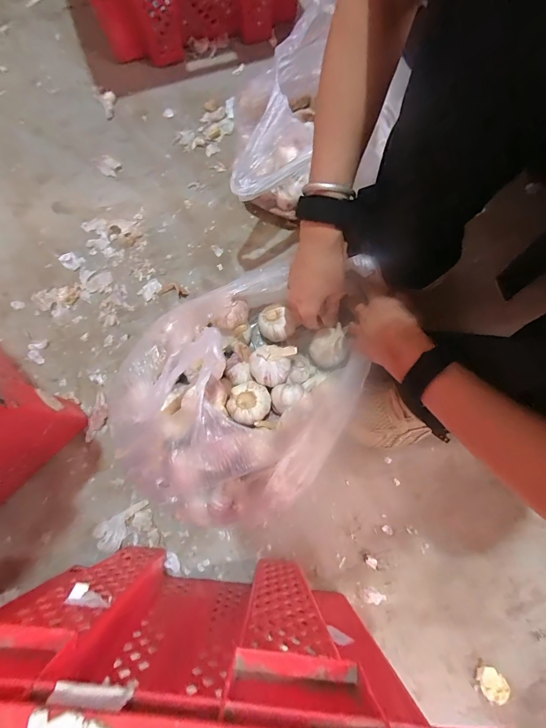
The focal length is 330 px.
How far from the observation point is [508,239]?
524mm

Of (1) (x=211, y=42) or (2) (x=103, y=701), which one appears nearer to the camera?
(2) (x=103, y=701)

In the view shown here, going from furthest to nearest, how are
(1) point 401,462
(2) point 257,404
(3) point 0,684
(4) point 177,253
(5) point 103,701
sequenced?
1. (4) point 177,253
2. (1) point 401,462
3. (2) point 257,404
4. (3) point 0,684
5. (5) point 103,701

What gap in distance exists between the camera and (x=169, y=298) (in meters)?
0.544

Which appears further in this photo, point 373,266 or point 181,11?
point 181,11

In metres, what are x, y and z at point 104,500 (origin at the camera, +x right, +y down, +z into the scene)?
(-0.243, 0.197, 0.470)

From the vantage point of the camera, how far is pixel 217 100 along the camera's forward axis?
24.62 inches

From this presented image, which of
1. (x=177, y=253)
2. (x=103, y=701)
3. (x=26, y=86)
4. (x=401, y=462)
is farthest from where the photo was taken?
(x=26, y=86)

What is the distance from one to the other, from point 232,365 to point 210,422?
0.133 m

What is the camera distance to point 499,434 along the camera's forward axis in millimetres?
256

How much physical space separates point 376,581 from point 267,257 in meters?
0.526

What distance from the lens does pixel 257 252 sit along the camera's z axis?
0.564m

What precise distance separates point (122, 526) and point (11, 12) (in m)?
1.013

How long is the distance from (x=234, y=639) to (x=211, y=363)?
0.262 m

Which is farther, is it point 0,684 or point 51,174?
point 51,174

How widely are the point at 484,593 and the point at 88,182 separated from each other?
0.935m

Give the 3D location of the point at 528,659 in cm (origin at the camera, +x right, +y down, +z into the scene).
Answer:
(37.6, 43.5, 48.1)

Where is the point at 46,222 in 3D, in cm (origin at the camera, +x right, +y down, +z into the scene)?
(-39.6, -24.8, 57.0)

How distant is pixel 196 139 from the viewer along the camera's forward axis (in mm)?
607

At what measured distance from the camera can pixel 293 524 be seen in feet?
1.551

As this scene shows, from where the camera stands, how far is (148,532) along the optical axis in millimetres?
459

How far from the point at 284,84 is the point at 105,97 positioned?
14.10 inches

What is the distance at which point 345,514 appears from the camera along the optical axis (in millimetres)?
481
